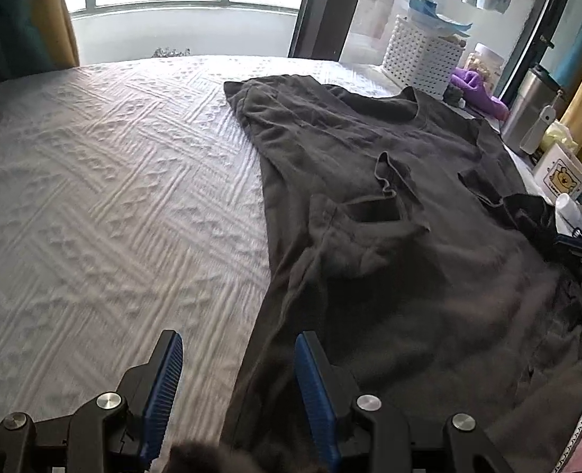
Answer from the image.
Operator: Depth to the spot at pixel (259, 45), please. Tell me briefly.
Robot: Looking through the camera, the spot at pixel (259, 45) is about 67.0in away.
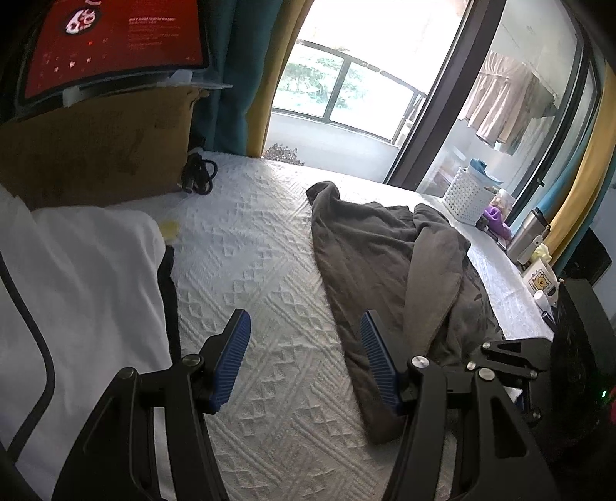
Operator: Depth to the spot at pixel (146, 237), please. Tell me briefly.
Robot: Looking through the camera, the spot at pixel (146, 237) is about 5.9in away.
